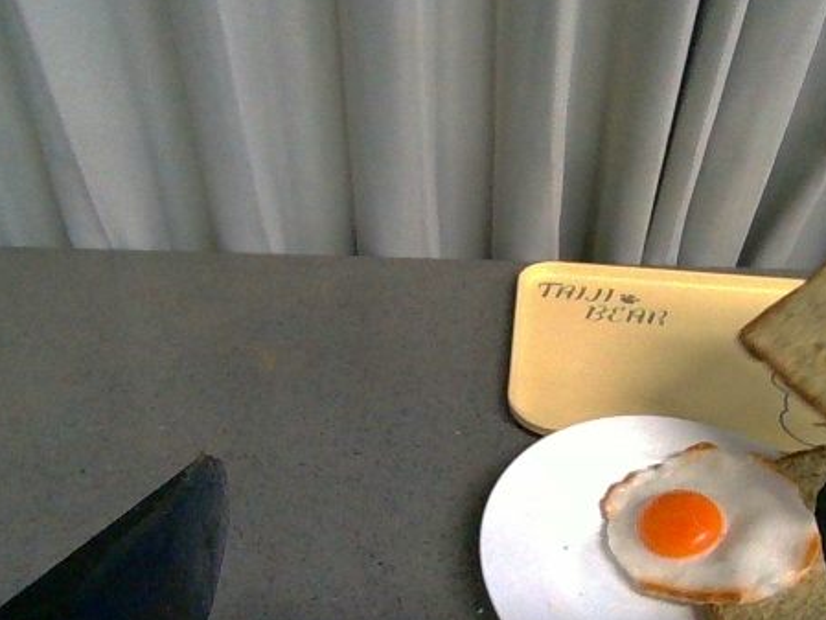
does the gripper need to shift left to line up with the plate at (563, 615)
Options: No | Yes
No

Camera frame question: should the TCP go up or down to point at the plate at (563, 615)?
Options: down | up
down

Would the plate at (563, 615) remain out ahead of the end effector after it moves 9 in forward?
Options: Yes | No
No

